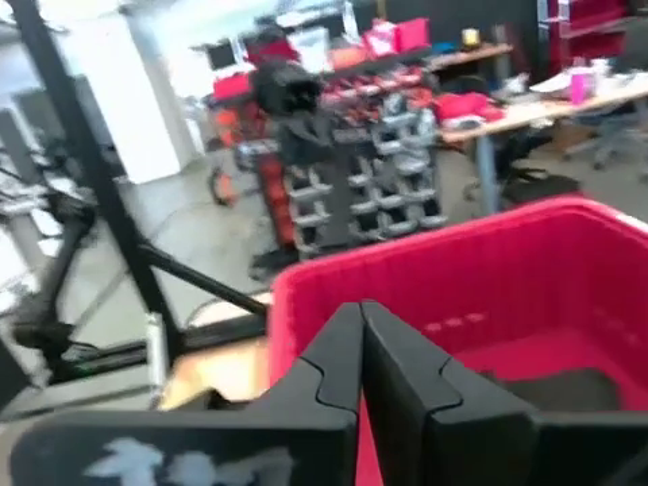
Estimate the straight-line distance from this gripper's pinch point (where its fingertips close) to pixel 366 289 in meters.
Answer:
0.500

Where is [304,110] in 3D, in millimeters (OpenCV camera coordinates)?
(-25, -170, 558)

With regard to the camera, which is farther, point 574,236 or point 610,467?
point 574,236

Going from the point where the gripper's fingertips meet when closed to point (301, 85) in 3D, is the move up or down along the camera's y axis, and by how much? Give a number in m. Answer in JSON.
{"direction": "up", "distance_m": 0.220}

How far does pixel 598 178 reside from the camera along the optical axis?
305.2 centimetres

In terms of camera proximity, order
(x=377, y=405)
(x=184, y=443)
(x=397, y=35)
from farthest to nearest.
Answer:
(x=397, y=35) > (x=377, y=405) > (x=184, y=443)

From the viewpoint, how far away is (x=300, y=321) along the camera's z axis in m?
0.565

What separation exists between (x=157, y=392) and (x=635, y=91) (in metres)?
2.509

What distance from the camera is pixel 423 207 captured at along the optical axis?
2.394 metres

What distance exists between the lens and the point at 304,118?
20.92 inches

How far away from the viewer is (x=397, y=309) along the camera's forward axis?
0.619 metres

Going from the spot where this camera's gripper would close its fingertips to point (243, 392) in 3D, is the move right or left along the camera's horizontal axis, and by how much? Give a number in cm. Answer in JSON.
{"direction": "left", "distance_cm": 14.1}

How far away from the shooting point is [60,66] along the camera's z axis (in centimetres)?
63.8

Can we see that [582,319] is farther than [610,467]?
Yes

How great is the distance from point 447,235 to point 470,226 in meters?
0.040

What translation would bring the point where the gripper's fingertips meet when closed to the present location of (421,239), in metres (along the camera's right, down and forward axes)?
(0.125, -0.024, 0.490)

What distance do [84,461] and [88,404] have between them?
2665 mm

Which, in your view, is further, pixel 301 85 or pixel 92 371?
pixel 92 371

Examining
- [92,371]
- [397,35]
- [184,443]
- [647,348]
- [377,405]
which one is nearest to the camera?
[184,443]

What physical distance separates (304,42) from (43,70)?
1765 millimetres

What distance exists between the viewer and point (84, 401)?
2284 millimetres

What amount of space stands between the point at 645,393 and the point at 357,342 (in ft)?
1.880

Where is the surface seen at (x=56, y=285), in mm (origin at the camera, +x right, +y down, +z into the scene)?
(-518, 82, 826)

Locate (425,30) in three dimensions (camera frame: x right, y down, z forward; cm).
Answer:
(48.4, -101.1, 208.0)

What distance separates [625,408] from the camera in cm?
49.0

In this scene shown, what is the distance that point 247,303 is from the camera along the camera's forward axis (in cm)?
82.5

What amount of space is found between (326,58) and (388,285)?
187.4cm
